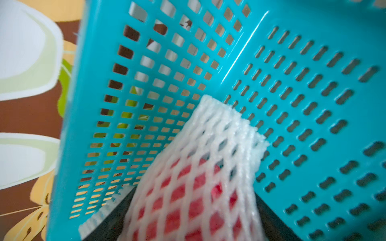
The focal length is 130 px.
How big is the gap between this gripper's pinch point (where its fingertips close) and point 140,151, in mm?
67

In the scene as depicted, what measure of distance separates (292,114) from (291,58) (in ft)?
0.128

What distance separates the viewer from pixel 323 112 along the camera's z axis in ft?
0.299

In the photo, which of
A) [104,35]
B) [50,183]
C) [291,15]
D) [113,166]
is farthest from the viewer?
[50,183]

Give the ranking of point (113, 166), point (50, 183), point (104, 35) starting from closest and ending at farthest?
point (104, 35), point (113, 166), point (50, 183)

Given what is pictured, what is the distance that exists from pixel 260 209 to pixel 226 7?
0.120 metres

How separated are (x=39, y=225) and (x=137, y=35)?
0.325m

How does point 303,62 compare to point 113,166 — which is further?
point 113,166

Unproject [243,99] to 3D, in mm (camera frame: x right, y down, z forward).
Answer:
(46, -16, 122)

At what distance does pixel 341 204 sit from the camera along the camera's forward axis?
0.086 m

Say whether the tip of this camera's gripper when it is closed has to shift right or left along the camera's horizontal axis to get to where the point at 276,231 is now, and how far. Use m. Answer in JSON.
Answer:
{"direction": "right", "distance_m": 0.036}

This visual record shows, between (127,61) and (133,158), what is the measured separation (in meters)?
0.089

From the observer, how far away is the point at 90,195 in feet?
0.450

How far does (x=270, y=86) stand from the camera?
0.109 meters

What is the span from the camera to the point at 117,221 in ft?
0.197

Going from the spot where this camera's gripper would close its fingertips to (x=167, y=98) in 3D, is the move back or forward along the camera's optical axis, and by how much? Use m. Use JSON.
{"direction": "forward", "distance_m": 0.021}

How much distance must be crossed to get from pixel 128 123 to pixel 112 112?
1.5 centimetres

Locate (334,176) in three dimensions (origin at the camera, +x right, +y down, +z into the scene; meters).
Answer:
(0.093, 0.035, 0.088)

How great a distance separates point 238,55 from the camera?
4.78 inches

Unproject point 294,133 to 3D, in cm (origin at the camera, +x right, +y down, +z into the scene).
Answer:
(7.6, 1.0, 10.0)

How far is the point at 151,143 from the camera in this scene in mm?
135

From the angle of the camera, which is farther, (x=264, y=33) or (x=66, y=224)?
(x=66, y=224)

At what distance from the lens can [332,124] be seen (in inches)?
3.47

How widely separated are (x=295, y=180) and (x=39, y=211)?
1.085 feet

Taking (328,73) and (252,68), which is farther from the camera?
(252,68)

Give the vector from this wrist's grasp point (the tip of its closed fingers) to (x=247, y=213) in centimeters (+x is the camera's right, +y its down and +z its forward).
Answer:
(2.9, -0.3, -2.4)

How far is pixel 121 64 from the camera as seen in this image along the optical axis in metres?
0.084
